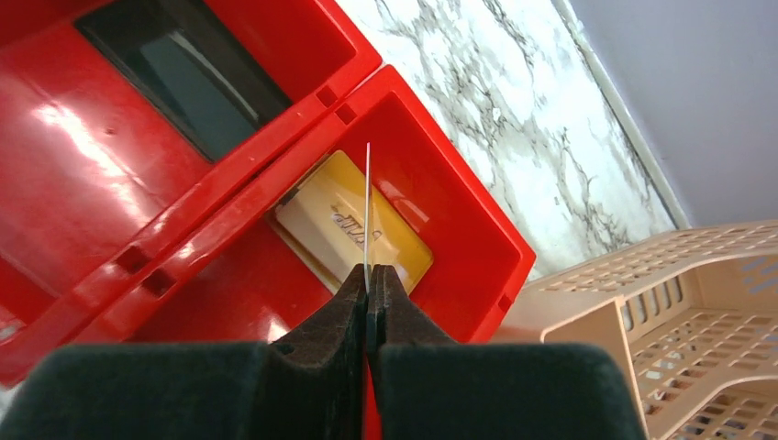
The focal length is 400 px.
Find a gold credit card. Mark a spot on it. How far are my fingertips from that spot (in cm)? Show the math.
Where the fingertips would meet: at (373, 271), depth ~ 14.9 cm
Gold credit card: at (319, 215), depth ~ 21.0 cm
Forward = object depth - fingertip depth = 21.0 - 14.9 = 6.1 cm
Right of the fingertips ~ -3.1 cm
Down from the fingertips ~ -2.2 cm
Total distance = sqrt(forward**2 + right**2 + down**2) = sqrt(6.1**2 + (-3.1)**2 + (-2.2)**2) = 7.2 cm
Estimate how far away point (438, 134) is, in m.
0.177
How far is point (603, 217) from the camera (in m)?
0.365
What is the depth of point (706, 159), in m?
0.400
